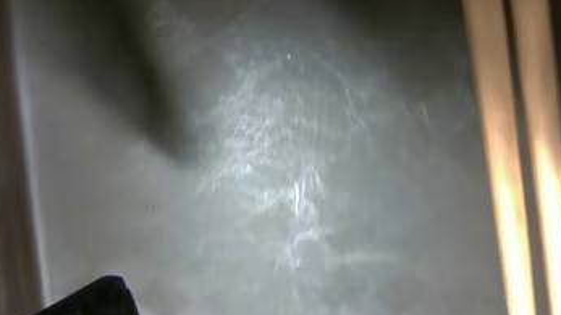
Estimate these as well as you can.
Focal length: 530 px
The distance between the lens and point (13, 175) is 0.123 m.
Between point (485, 63) and point (88, 239), the greater distance from the camera belongs to point (88, 239).
Point (223, 309) lies at roughly 0.143 m from the camera.
The camera depth at point (295, 191) is 0.123 m.
The image puts point (521, 31) at a depth of 0.099 m.
The z-distance from the camera to point (476, 181) is 0.119 m.
